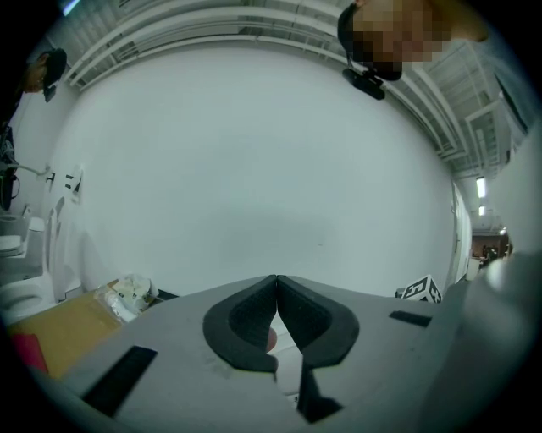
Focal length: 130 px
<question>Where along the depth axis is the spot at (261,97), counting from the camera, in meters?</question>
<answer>0.543 m</answer>
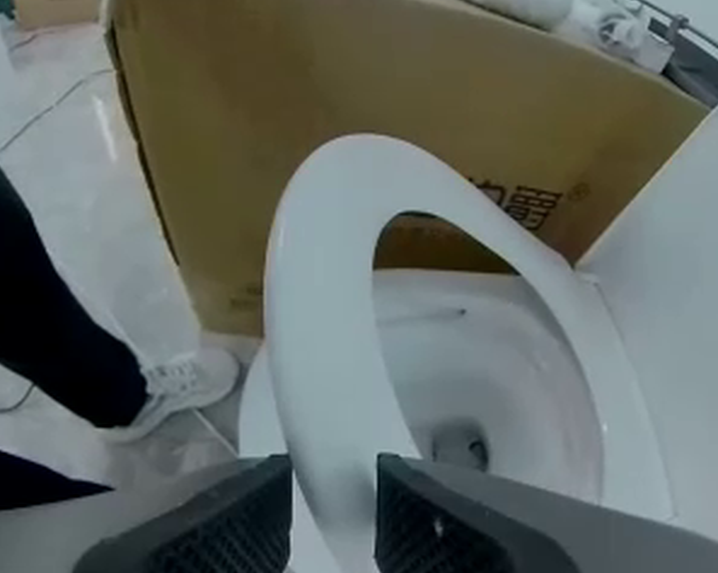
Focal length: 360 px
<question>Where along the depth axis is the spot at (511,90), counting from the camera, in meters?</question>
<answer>0.355 m</answer>
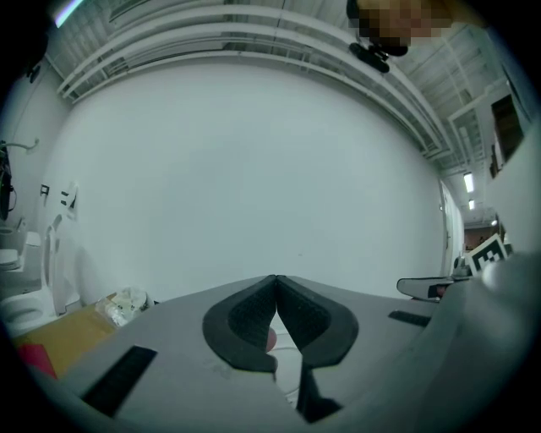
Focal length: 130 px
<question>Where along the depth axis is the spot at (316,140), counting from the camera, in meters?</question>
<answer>0.680 m</answer>
